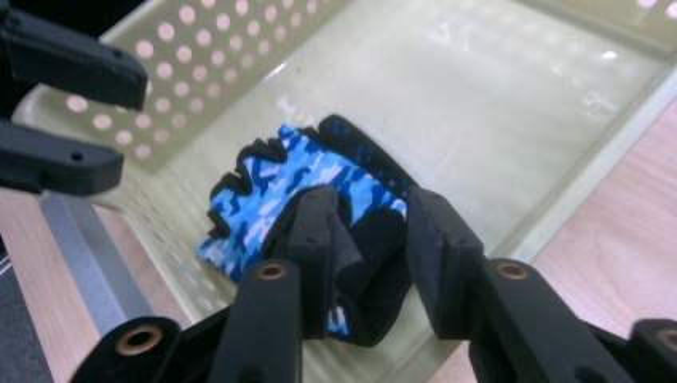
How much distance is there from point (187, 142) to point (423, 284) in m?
0.206

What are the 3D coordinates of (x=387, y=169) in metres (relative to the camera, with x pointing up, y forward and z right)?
(0.011, 0.187, 0.027)

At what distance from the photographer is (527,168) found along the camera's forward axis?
0.183 metres

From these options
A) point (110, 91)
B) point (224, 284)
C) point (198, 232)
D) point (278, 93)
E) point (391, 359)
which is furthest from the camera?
point (278, 93)

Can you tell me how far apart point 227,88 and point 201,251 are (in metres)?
0.114

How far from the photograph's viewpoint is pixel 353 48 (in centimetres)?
24.6

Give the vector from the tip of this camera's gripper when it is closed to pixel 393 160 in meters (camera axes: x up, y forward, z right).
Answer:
(0.023, 0.075, 0.021)

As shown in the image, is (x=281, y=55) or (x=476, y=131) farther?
(x=281, y=55)

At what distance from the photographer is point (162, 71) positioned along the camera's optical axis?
201 mm

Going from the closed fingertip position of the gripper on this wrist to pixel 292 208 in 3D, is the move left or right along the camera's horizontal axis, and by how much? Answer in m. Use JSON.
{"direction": "left", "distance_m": 0.031}

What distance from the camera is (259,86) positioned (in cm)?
25.1

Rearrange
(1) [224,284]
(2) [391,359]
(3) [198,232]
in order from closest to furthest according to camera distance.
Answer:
1. (2) [391,359]
2. (1) [224,284]
3. (3) [198,232]

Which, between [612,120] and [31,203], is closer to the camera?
[612,120]

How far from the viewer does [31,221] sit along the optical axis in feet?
0.819

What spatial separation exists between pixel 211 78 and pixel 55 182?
0.139 meters

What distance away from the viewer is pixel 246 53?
0.231 m

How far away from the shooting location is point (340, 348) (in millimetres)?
168

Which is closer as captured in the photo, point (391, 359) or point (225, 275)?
point (391, 359)

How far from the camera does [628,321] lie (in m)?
0.148

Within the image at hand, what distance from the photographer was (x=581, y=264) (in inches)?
6.33

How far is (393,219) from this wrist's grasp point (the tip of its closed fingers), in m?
0.049

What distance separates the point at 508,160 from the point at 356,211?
3.50 inches

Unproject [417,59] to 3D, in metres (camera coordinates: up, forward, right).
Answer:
(0.087, 0.230, 0.053)

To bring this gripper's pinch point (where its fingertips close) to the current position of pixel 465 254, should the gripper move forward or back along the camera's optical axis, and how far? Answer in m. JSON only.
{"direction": "back", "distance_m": 0.040}

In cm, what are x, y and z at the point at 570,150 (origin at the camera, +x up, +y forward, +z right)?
(2.1, 18.2, 12.3)

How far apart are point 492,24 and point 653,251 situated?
16.0 centimetres

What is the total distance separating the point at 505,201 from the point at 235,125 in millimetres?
177
